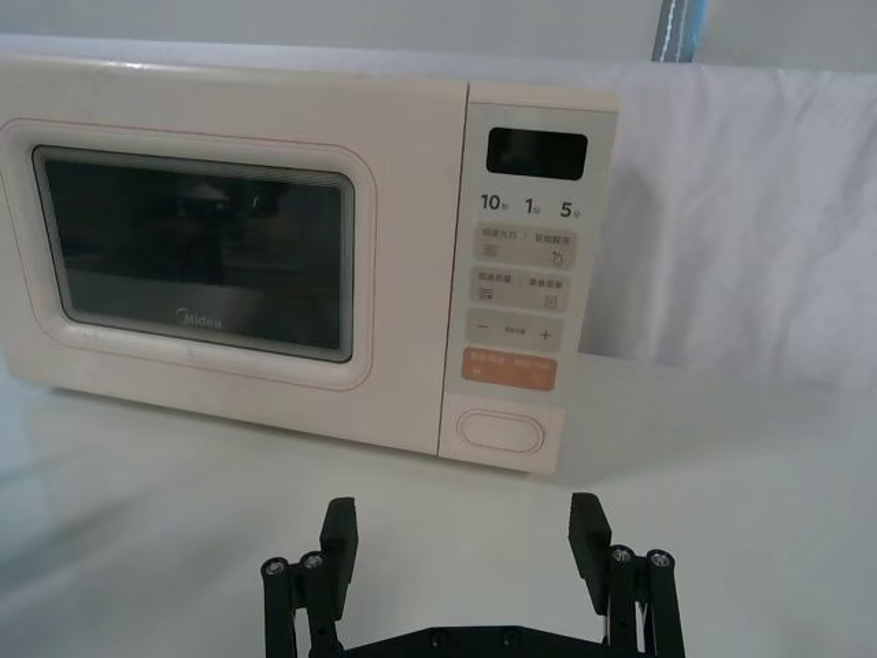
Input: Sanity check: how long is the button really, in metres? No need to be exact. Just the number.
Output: 0.06
